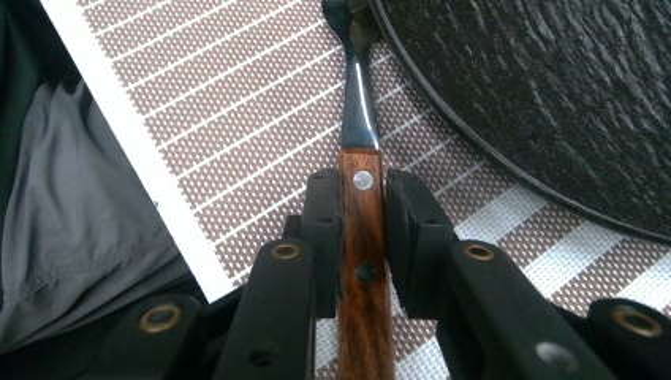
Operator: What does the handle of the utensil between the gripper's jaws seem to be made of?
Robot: The handle seems to be made of wood.
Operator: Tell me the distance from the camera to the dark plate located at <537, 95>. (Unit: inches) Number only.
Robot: 4.3
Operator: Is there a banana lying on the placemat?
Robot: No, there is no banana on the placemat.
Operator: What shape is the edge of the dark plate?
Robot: Round and curved
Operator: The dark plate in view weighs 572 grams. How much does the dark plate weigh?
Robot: 572 grams
